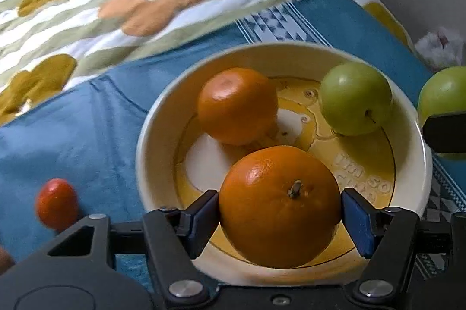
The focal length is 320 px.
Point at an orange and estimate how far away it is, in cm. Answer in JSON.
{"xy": [280, 210], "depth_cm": 12.1}
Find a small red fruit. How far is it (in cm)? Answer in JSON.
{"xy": [57, 200], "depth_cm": 18.3}
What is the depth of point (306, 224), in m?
0.12
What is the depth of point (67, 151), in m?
0.24
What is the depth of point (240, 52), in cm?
26.4
